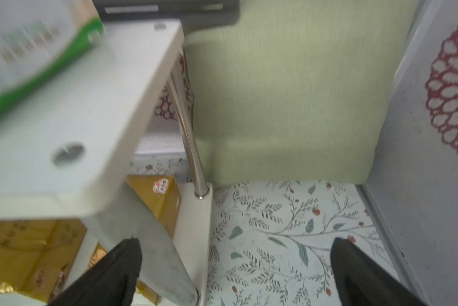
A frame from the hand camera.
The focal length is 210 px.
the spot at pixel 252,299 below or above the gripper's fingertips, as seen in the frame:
below
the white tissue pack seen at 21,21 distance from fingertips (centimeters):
17.0
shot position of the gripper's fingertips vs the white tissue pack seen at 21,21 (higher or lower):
lower
